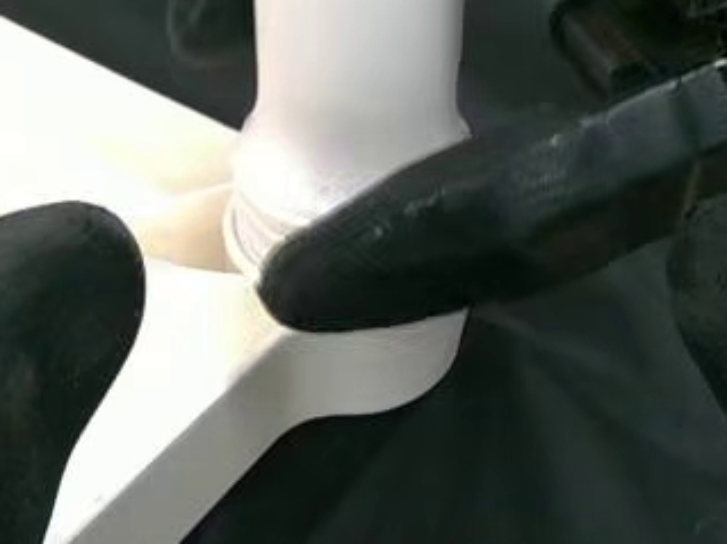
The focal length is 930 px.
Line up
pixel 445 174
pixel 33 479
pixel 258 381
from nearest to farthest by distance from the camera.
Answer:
pixel 33 479 < pixel 445 174 < pixel 258 381

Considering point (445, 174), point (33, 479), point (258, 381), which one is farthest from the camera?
point (258, 381)

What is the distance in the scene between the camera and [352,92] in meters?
0.15

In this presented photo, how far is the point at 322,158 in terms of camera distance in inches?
6.14

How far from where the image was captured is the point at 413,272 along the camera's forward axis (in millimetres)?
125

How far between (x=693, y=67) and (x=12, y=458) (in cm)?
10.4

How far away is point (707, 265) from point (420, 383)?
0.11 metres

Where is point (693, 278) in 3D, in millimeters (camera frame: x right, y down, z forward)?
(34, 0, 98)

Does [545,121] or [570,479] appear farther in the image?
[570,479]

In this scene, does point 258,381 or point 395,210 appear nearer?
point 395,210

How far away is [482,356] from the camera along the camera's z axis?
0.21 m

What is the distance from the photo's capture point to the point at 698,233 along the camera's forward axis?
0.10 metres

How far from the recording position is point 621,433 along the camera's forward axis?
0.20m

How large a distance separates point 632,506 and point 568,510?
0.01 m

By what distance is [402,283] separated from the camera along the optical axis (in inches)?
4.96

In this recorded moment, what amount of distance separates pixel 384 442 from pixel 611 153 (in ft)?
0.31

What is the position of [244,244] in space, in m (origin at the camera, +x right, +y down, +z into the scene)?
(-0.022, -0.005, 0.174)

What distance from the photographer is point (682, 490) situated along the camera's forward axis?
0.623ft

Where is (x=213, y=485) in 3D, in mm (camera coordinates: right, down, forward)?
(-29, 40, 180)

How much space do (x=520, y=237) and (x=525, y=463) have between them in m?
0.09

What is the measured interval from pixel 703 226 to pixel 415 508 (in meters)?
0.11

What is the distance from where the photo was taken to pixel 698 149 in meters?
0.12
